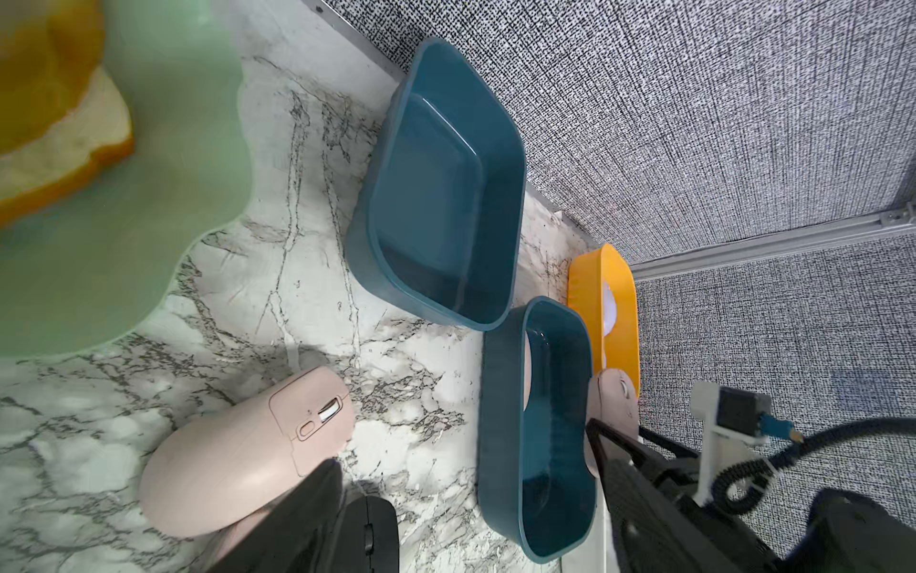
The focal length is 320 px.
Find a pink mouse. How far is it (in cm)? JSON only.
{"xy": [243, 454], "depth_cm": 17.0}
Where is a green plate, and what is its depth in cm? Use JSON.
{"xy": [90, 257], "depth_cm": 15.2}
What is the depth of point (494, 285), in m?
0.329
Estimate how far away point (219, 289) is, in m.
0.200
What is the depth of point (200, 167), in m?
0.168
